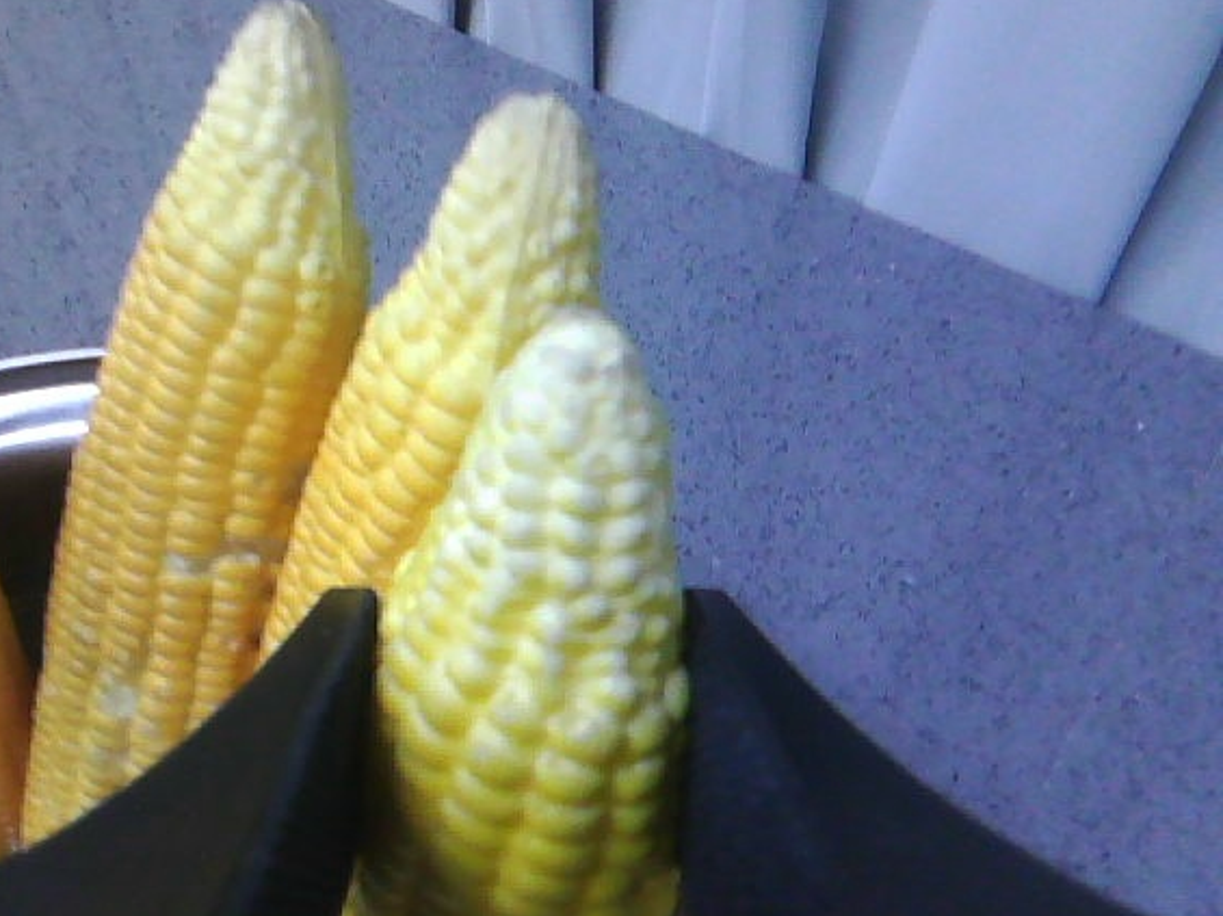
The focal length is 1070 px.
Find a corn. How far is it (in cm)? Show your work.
Location: (533, 689)
Opposite edges: (381, 627), (681, 644)
Apparent size = √((681 − 381)² + (644 − 627)²) = 300 px
Physical size ≈ 3.0 cm
Distance from the camera = focal length × physical size / apparent size = 1070 × 3.0 / 300 = 10.7 cm
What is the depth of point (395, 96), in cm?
55.4
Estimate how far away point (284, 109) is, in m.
0.167
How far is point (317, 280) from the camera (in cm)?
17.3
